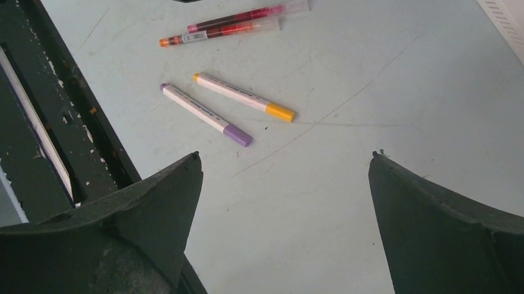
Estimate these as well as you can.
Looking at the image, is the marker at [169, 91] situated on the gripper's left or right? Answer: Left
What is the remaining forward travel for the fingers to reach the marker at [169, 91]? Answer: 16.8cm
